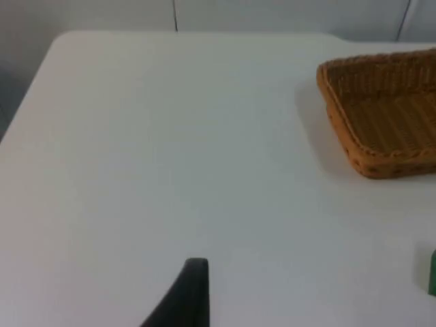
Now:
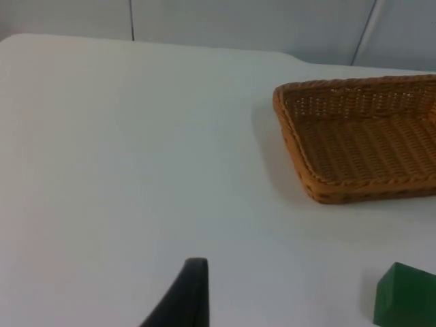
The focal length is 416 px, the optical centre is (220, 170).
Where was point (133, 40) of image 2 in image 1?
[176, 31]
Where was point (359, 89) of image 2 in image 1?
[405, 63]
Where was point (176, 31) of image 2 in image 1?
[217, 19]
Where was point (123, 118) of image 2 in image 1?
[170, 105]
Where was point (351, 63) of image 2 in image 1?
[396, 39]
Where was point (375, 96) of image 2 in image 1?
[422, 70]
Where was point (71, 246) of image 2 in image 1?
[128, 224]
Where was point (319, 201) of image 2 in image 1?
[368, 177]
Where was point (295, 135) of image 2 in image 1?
[341, 111]
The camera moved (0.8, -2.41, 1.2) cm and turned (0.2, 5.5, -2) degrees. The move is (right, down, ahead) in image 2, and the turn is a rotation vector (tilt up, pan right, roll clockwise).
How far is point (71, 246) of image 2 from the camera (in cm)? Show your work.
In image 1: (128, 224)
Lens distortion: small
Corrected for the turn = (128, 224) rotated by (-0.2, -5.5, 2) degrees = (83, 223)
Disparity in y = 223 - 246 = -23 px
Pixels from centre = 223 - 170 = 53 px
Depth = (focal length * move down - pixels from centre * move ahead) / disparity = (416 * (-2.41) - 53 * 1.2) / (-23) = (-1002.56 - 63.6) / (-23) = -1066.16 / (-23) = 46.4 cm
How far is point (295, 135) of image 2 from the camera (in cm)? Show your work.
In image 1: (341, 111)
Lens distortion: small
Corrected for the turn = (341, 111) rotated by (-0.2, -5.5, 2) degrees = (301, 117)
Disparity in y = 117 - 135 = -18 px
Pixels from centre = 117 - 170 = -53 px
Depth = (focal length * move down - pixels from centre * move ahead) / disparity = (416 * (-2.41) - (-53) * 1.2) / (-18) = (-1002.56 - (-63.6)) / (-18) = -938.96 / (-18) = 52.2 cm
